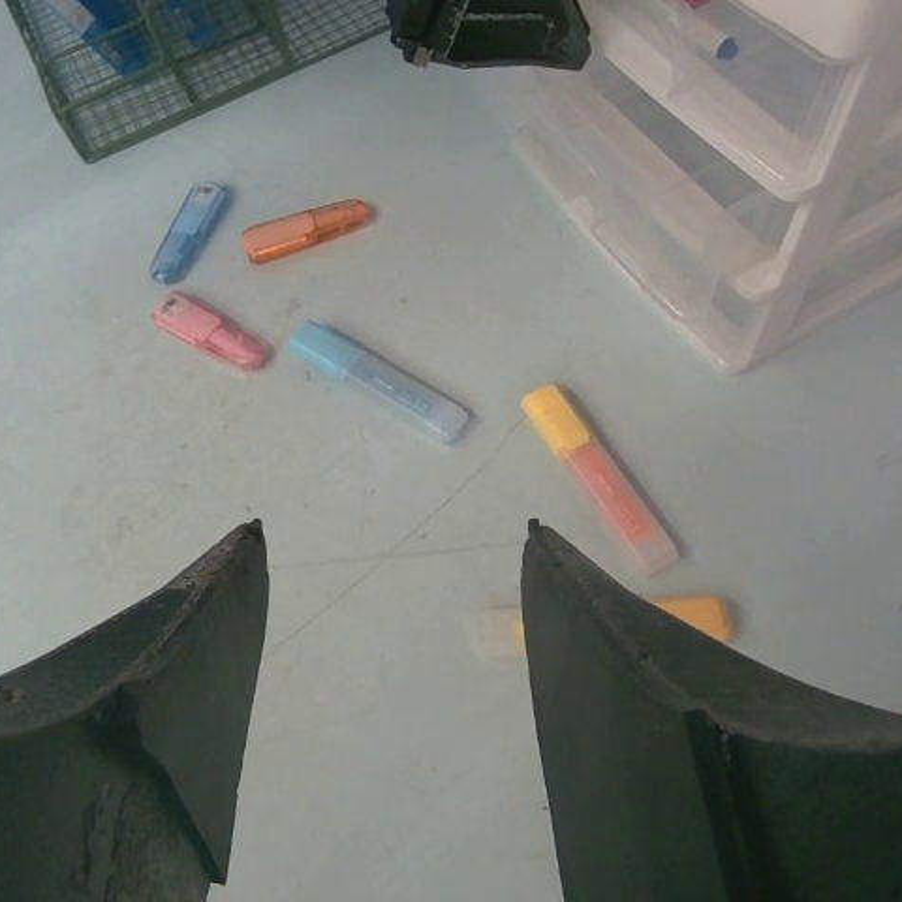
Query: If the image were cropped to keep only x >= width / 2, would the pink highlighter seen at column 181, row 314 be cut out? Return JSON.
Result: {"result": "yes"}
Query: Which direction of camera yaw, left or right, would bring the pink highlighter seen at column 181, row 314 closer to the middle of the image? Return JSON.
Result: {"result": "left"}
